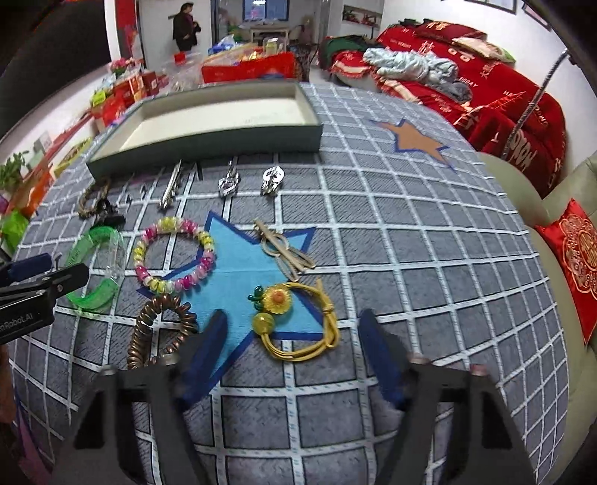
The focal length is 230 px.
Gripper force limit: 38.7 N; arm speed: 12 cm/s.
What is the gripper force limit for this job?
38.7 N

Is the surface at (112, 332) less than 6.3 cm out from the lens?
No

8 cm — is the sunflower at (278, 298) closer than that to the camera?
No

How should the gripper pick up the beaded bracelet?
Grip one side of the ring gently and lift it slowly so the string of beads isn't strained.

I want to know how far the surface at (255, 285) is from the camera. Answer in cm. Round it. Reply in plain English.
Its depth is about 15 cm.

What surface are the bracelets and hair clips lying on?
A grey checked tablecloth with star shapes

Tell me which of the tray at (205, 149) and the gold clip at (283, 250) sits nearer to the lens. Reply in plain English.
The gold clip is nearer.

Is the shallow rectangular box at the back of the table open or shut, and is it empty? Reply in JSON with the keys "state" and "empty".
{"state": "open", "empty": true}

